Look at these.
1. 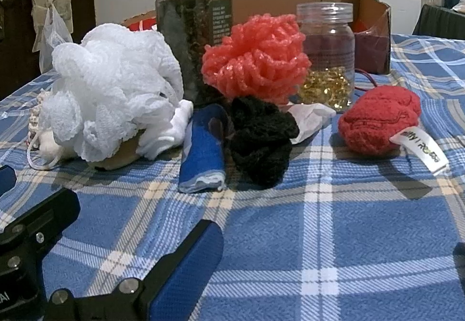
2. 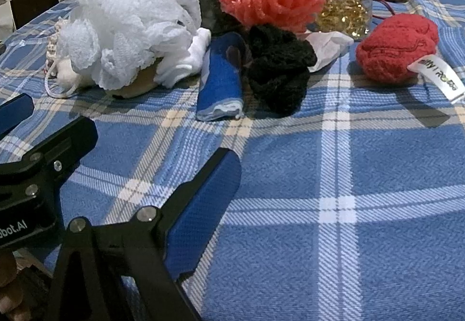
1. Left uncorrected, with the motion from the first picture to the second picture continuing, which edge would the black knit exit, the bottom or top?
top
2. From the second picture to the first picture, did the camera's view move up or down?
up
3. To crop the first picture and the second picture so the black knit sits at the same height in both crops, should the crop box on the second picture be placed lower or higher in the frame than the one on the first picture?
higher
